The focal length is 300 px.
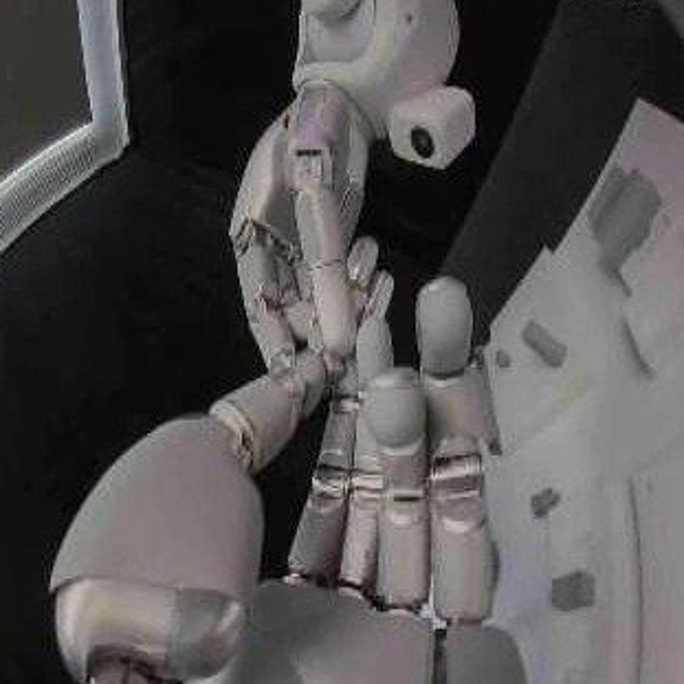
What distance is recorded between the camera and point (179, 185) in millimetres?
1101

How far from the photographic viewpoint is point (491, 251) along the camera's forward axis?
18.48 inches

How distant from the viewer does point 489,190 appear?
1.802 feet

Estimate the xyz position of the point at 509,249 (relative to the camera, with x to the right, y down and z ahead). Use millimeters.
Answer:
(250, -115, 410)

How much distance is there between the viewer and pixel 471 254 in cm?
56.2

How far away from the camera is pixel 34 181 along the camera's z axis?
32.68 inches

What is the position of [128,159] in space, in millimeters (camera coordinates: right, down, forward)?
(-1078, -861, 1235)

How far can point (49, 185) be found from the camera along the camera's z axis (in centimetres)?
91.6

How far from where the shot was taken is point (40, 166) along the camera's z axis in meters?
0.842

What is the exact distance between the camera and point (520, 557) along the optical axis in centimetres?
18.2

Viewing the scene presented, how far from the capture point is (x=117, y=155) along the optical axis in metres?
1.224
